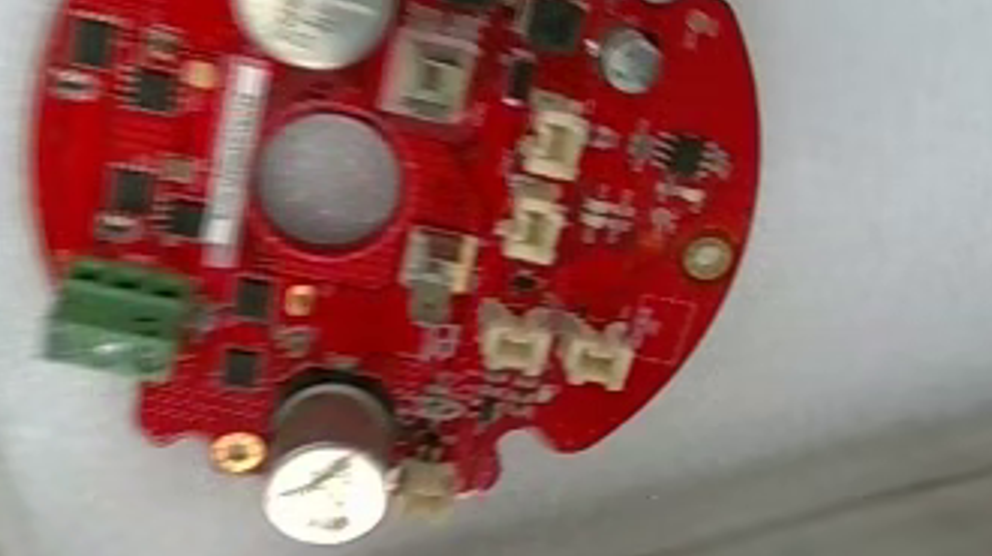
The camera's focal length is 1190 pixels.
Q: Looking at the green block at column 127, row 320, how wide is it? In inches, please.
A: 0.6 inches
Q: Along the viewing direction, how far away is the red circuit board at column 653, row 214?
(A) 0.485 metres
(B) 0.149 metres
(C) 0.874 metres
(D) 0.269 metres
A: B
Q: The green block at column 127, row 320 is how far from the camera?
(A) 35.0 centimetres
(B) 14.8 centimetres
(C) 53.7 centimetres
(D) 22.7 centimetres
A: B
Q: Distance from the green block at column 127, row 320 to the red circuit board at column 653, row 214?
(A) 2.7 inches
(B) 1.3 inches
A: A
